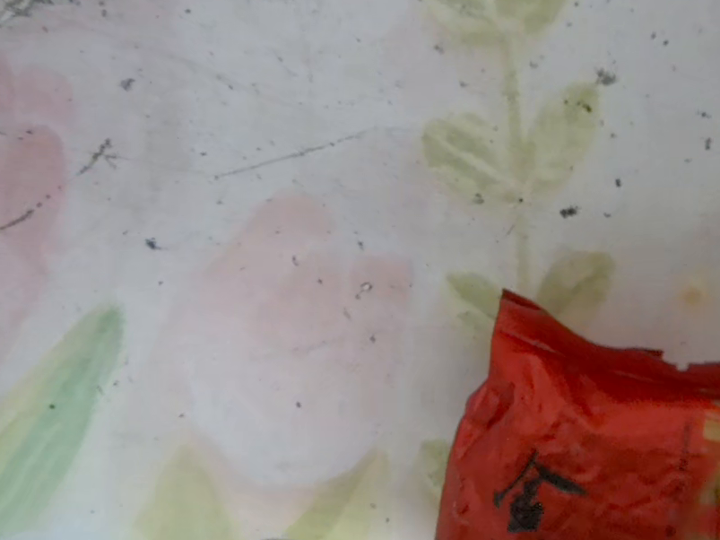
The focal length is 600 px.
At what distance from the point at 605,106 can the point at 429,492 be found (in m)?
0.093

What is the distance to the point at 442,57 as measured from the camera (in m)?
0.134

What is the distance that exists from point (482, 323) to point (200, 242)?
7.0cm

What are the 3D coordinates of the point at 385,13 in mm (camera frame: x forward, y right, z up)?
(138, 6, 54)

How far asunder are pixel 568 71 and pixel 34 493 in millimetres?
164

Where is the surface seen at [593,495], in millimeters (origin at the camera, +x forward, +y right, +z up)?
(107, 43, -39)

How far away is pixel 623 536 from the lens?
0.105 metres

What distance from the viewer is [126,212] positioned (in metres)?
0.167

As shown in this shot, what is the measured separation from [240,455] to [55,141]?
84 millimetres

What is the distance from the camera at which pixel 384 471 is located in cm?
15.0

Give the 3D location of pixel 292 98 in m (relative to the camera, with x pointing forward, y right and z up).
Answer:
(0.148, -0.014, 0.038)

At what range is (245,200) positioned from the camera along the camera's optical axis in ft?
0.510

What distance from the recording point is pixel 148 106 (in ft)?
0.532

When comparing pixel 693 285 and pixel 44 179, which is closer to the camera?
pixel 693 285

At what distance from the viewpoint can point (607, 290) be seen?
12.6cm

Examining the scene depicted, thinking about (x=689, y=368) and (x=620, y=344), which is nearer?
(x=689, y=368)

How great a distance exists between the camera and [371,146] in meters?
0.143

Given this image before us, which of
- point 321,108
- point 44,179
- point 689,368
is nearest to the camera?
point 689,368

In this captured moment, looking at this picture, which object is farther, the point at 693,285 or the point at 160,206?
the point at 160,206

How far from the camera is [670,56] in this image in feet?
0.378

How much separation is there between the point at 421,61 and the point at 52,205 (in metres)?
0.097

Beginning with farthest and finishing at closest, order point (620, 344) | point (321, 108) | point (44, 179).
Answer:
point (44, 179) > point (321, 108) > point (620, 344)

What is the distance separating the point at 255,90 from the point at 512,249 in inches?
2.73
